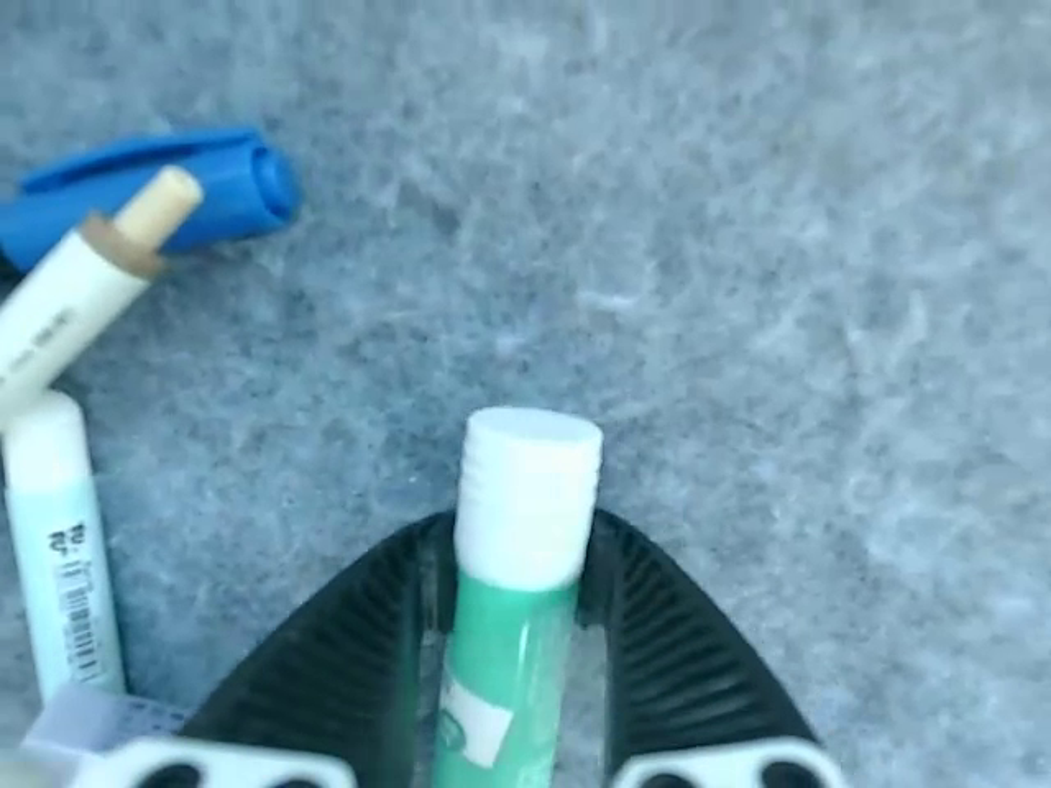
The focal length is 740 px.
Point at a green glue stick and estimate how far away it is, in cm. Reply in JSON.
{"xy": [531, 460], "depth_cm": 10.1}
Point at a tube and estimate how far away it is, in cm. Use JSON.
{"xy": [104, 263], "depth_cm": 9.3}
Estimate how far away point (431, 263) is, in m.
0.114
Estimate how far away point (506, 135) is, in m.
0.109
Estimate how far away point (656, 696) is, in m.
0.087
